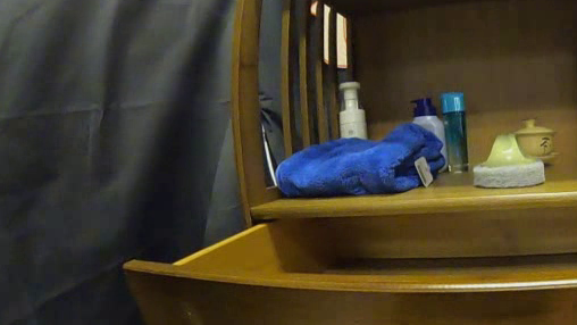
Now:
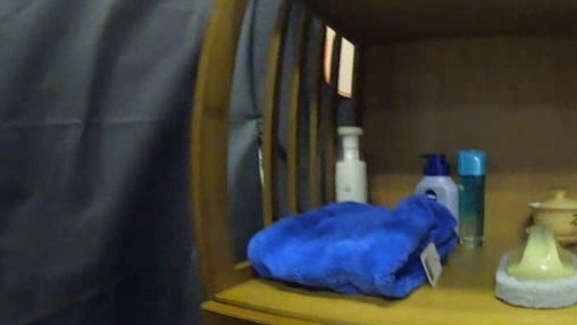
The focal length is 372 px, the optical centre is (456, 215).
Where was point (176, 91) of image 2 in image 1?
[185, 75]
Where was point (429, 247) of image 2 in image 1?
[421, 159]
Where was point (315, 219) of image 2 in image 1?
[328, 148]
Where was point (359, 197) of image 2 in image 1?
[361, 135]
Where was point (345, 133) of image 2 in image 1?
[346, 87]
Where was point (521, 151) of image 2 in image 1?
[496, 94]
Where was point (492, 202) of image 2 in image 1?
[473, 136]
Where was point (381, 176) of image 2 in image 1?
[378, 124]
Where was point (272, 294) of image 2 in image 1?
[298, 203]
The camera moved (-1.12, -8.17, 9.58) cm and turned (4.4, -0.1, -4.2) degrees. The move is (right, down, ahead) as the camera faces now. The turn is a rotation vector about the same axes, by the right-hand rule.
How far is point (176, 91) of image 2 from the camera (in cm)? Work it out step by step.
Match in image 1: (185, 75)
Lens distortion: too large to triangulate
Depth by eye ≈ 70.7 cm
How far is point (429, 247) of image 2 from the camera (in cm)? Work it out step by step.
Match in image 1: (421, 159)
Lens distortion: too large to triangulate
Depth by eye ≈ 35.9 cm
